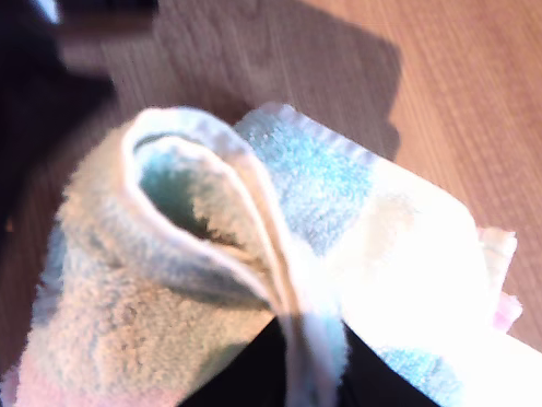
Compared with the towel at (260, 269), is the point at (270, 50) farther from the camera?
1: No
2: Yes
2: Yes
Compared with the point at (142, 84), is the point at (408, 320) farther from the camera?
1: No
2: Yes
1: No
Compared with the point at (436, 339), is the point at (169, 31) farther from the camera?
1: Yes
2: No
1: Yes
